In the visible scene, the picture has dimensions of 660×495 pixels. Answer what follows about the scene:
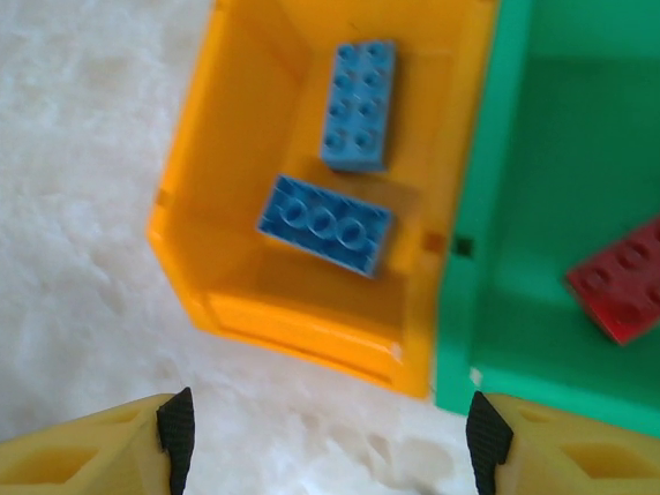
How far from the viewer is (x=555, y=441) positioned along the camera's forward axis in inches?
2.73

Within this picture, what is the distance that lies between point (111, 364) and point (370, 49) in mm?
239

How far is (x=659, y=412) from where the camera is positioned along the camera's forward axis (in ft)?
0.468

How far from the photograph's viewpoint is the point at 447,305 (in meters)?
0.139

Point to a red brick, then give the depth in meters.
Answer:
(638,276), 0.169 meters

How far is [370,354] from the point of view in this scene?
18.0 centimetres

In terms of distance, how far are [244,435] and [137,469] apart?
0.184m

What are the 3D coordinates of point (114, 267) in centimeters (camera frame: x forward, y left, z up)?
(29.4, 14.1, -1.3)

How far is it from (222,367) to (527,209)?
178mm

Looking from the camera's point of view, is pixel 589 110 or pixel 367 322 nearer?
pixel 367 322

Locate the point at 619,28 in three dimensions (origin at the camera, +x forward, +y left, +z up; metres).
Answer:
(0.187, -0.120, 0.091)

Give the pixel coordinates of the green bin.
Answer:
[500, 194]

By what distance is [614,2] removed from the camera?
175mm

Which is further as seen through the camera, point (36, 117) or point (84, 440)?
point (36, 117)

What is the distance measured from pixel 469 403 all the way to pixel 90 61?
35.3 centimetres

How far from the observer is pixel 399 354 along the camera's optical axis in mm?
171

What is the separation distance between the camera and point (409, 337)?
0.518ft

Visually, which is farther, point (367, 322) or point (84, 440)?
point (367, 322)

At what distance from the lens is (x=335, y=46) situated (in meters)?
0.252
